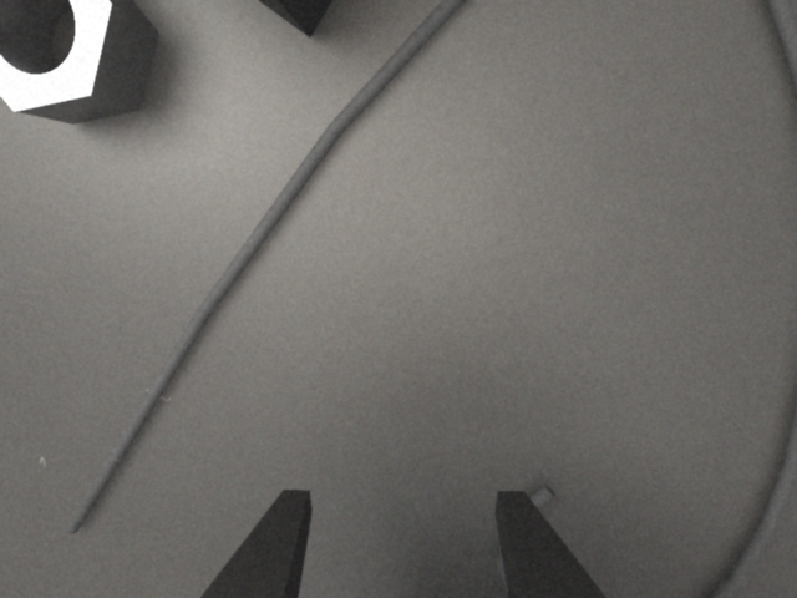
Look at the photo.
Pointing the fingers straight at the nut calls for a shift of 8 cm left and 9 cm up.
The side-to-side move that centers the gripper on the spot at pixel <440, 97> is 1 cm right.
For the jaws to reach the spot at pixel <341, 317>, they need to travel 2 cm left, 2 cm up and 5 cm forward.
